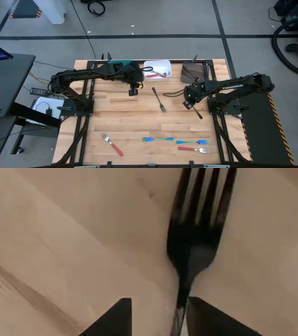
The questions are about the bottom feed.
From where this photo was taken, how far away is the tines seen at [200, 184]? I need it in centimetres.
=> ~13.6 cm.
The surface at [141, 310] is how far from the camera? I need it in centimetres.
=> ~14.8 cm.
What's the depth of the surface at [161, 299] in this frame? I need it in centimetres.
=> ~14.6 cm.
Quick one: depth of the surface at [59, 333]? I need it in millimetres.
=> ~153 mm.
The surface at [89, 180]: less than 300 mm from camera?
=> Yes.
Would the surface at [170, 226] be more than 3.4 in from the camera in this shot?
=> Yes.
